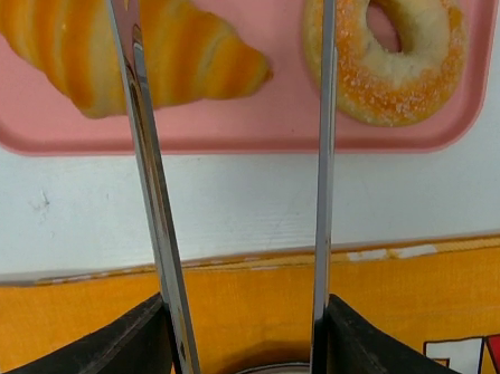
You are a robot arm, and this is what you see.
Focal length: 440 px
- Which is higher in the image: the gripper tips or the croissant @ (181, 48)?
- The croissant @ (181, 48).
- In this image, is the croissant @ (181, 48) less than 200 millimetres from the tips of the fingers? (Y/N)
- Y.
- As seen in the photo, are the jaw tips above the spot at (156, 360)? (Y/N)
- Y.
